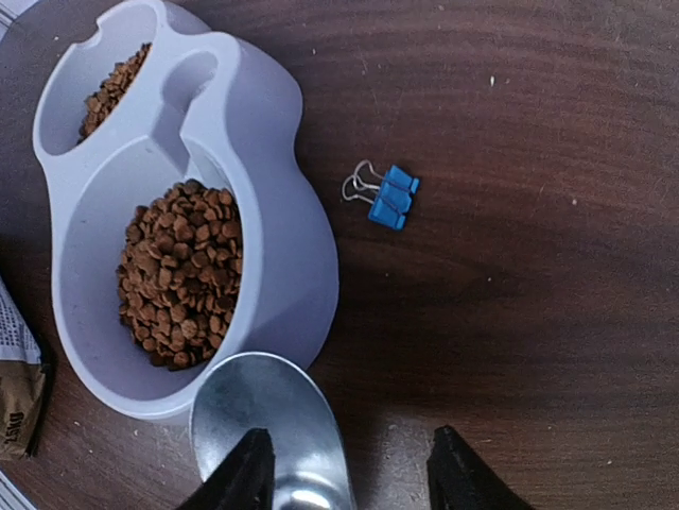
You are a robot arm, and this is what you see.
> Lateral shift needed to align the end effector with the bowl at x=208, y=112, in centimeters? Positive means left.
6
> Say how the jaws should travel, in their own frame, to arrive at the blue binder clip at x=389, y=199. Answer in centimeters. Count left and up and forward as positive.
(-2, 4, 10)
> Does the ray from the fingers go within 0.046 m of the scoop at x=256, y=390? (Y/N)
Y.
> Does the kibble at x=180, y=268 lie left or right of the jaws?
left
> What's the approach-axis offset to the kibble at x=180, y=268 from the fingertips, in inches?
3
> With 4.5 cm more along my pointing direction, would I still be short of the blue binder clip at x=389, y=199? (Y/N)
Y.
